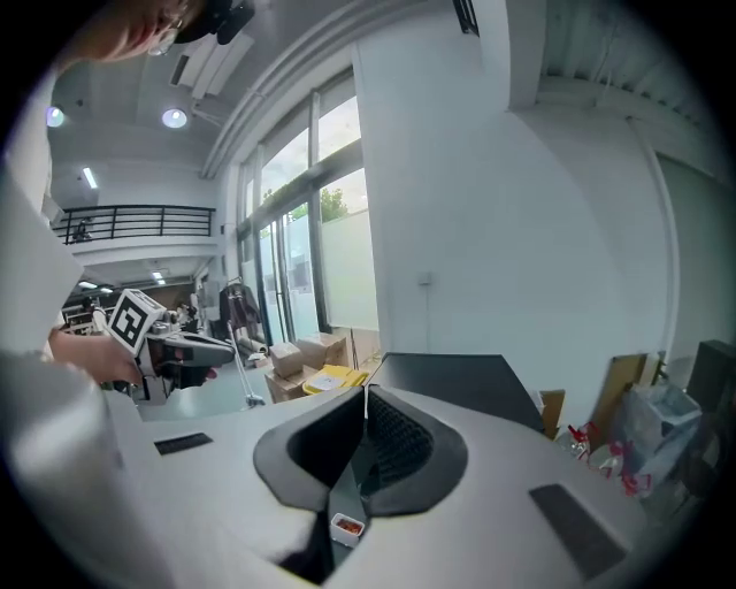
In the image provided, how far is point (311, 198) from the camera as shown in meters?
2.038

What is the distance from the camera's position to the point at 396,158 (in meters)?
1.132

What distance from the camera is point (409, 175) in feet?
3.623

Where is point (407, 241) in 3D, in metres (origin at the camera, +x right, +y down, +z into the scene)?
(0.289, -0.392, 1.186)

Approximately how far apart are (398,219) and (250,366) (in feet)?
10.346

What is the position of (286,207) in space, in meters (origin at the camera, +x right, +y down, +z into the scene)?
(-1.234, -1.360, 2.360)

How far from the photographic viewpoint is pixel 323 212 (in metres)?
2.014

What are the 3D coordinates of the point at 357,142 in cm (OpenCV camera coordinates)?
(-11.2, -172.1, 156.0)

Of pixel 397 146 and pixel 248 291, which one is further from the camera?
pixel 248 291

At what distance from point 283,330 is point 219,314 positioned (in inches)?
83.82

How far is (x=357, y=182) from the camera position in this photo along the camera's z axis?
1.718m

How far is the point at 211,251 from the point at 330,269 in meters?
3.966

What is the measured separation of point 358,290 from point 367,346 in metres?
0.626

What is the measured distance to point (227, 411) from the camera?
1396mm

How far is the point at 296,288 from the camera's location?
2452mm

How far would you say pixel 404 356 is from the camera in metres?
0.884

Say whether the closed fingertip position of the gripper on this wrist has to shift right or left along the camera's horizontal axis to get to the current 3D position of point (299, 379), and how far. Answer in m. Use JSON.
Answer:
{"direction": "left", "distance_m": 0.578}

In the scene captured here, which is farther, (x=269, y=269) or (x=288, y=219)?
(x=269, y=269)

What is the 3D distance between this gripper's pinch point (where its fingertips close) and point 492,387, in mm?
664

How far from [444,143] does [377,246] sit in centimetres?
92.4

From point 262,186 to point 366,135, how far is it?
268.2 centimetres

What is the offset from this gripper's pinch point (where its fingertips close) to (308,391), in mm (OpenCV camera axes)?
(-410, 632, 1006)

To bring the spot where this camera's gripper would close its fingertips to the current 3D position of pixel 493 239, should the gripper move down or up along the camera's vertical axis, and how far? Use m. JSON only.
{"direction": "up", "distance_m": 0.396}

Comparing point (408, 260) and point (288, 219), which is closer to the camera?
point (408, 260)

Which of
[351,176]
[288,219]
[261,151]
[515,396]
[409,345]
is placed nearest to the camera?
[515,396]

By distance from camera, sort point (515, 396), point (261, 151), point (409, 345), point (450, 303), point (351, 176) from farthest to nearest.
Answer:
point (261, 151), point (351, 176), point (409, 345), point (450, 303), point (515, 396)

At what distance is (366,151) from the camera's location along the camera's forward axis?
48.99 inches
